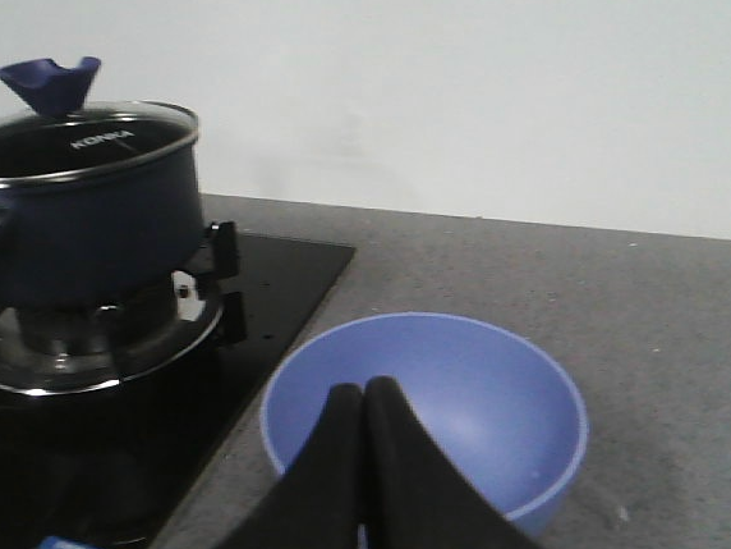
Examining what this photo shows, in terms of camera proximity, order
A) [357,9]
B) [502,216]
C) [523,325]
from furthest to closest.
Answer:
[502,216] > [357,9] > [523,325]

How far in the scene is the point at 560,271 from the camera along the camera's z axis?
0.548m

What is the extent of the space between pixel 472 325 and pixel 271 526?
11.59 inches

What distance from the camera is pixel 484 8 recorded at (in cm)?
57.0

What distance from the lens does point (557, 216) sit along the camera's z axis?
2.111 ft

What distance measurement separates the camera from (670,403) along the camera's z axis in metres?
0.398

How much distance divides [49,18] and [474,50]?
474 millimetres

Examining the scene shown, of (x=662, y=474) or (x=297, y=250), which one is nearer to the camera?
(x=662, y=474)

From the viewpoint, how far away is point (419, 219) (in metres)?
0.652

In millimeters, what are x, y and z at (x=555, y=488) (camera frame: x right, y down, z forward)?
(74, 83, 248)

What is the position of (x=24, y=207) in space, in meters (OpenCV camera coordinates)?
(-0.192, -0.038, 0.355)

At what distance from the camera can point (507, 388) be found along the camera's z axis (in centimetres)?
34.6

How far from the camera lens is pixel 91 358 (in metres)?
0.429

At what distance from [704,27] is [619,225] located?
0.192 m

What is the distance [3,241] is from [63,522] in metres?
0.159

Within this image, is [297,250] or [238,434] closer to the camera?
[238,434]

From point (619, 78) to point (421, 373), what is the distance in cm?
36.5

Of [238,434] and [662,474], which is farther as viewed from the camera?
[238,434]

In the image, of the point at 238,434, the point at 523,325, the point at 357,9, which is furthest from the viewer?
the point at 357,9

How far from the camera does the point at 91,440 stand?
37.7 centimetres

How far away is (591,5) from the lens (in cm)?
54.8

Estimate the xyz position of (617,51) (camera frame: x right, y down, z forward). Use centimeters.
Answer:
(22.6, -19.9, 55.9)

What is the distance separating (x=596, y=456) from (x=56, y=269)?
334 millimetres
